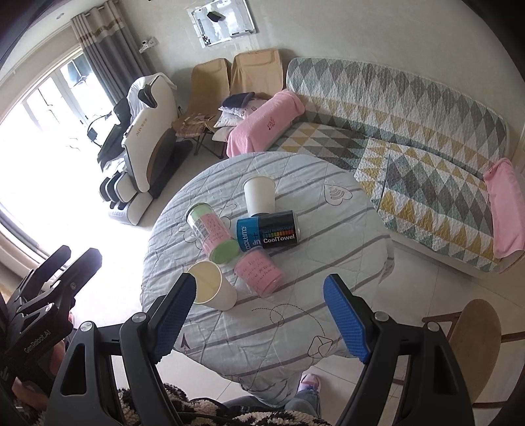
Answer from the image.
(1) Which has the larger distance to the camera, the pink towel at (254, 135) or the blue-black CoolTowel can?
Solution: the pink towel
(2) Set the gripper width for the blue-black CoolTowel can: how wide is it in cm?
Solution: 6.1 centimetres
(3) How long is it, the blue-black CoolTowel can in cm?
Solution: 11.0 centimetres
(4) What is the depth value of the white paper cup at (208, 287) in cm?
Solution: 31.9 centimetres
